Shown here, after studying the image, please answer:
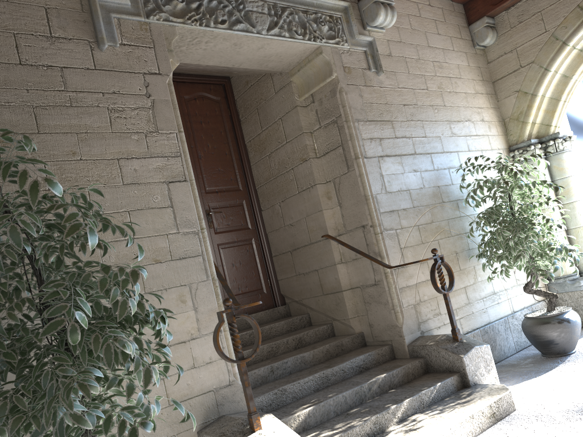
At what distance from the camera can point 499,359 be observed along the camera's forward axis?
3.94 meters

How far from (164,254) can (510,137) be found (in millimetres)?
3626

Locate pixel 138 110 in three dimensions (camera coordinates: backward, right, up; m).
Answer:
(-2.61, -0.79, 0.68)

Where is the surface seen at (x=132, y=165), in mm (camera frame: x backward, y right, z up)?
(-2530, -795, 385)

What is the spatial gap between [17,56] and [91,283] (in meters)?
1.26

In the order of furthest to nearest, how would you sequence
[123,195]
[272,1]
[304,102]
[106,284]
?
[304,102] > [272,1] > [123,195] > [106,284]

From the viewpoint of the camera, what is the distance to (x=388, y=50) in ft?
13.0

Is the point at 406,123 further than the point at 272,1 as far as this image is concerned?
Yes

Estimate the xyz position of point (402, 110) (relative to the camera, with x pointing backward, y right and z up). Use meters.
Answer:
(-3.90, 0.86, 1.02)

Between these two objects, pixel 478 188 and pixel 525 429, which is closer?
pixel 525 429

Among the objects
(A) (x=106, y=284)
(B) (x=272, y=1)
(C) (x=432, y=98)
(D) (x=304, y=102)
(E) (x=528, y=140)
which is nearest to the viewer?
(A) (x=106, y=284)

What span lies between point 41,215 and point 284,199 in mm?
2581

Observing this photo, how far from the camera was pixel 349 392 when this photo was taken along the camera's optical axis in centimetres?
288

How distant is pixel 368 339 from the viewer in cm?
367

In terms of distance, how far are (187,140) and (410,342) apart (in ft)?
7.66

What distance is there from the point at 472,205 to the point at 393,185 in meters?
0.94

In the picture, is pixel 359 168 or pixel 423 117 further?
pixel 423 117

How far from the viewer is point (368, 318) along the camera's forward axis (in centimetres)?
364

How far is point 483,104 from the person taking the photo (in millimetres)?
4618

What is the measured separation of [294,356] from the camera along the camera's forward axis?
3311 millimetres

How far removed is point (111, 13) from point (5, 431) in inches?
82.7

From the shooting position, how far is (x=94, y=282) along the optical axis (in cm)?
179

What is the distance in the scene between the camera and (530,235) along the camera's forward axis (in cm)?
348
